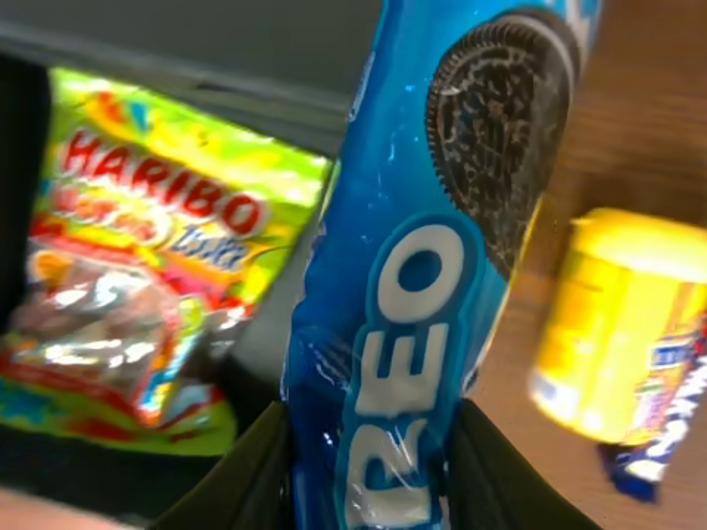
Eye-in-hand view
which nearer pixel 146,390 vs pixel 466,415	pixel 466,415
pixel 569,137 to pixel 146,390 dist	24.3 centimeters
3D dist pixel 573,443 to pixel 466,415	20.4 centimeters
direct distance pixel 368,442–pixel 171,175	19.6 centimeters
